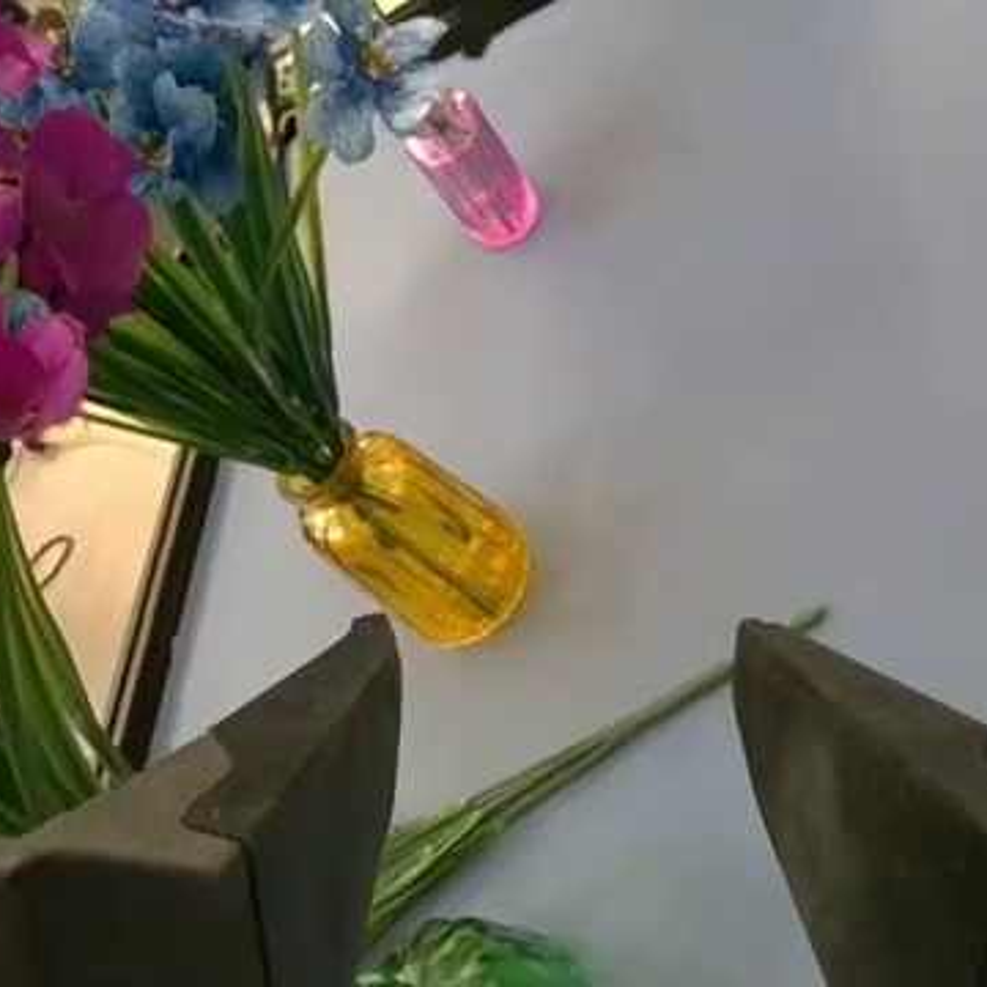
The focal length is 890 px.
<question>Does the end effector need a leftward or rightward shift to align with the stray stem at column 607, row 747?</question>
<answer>Right.</answer>
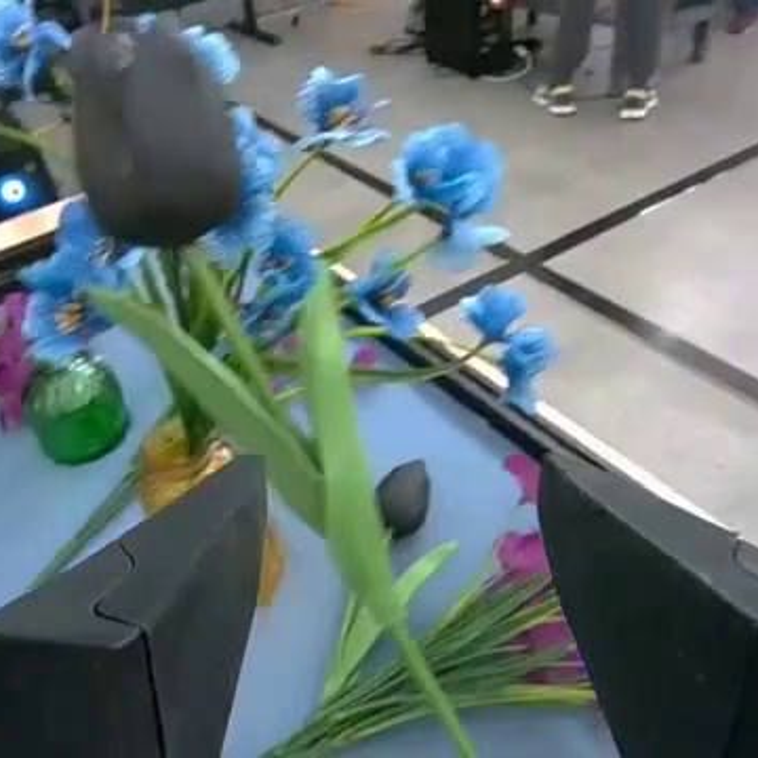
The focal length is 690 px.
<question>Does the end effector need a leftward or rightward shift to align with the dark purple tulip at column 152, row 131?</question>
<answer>Left.</answer>
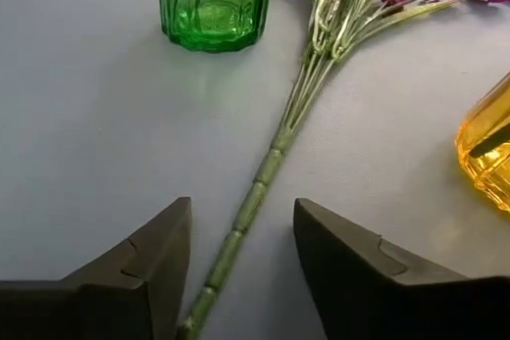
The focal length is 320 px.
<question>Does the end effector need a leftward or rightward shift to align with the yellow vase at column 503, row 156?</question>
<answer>Right.</answer>
